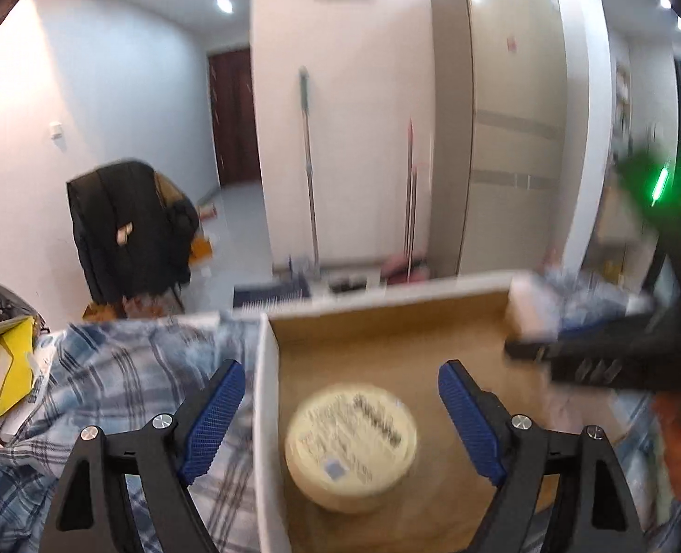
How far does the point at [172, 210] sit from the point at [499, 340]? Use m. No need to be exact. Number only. 1.29
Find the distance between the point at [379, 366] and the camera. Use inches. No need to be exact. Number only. 9
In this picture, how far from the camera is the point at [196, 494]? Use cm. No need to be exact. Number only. 13
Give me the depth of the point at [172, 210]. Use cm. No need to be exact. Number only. 109
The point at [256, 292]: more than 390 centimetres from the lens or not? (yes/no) No.
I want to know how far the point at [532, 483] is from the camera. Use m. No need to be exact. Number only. 0.04
